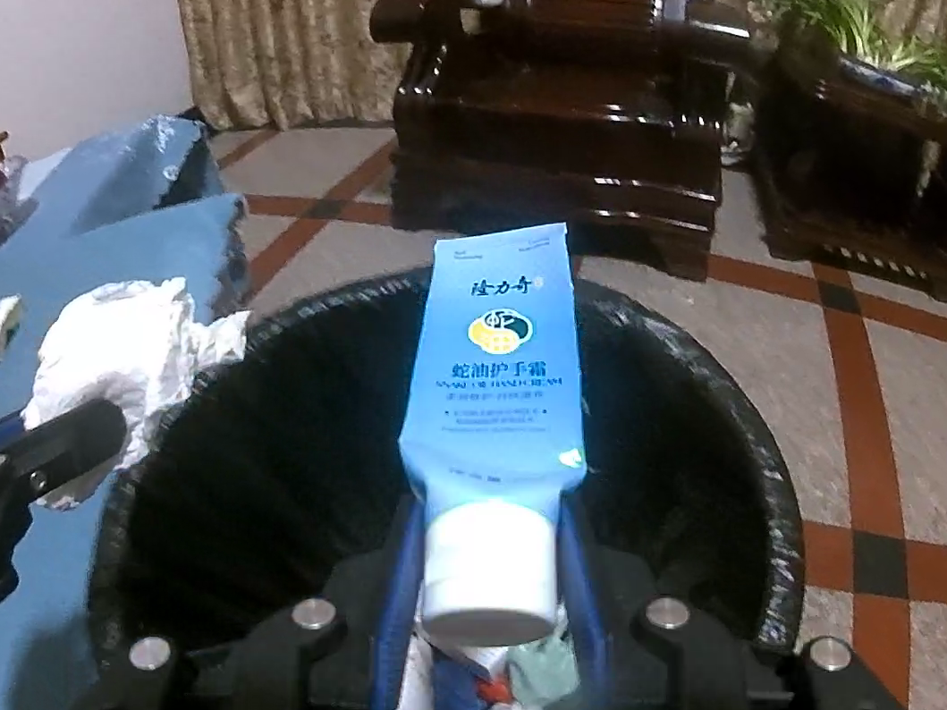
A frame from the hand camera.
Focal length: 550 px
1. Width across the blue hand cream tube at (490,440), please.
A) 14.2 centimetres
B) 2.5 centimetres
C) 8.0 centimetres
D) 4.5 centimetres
D
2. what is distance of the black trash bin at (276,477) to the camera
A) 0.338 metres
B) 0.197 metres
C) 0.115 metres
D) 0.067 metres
A
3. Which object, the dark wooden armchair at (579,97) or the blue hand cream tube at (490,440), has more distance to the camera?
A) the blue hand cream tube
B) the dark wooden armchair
B
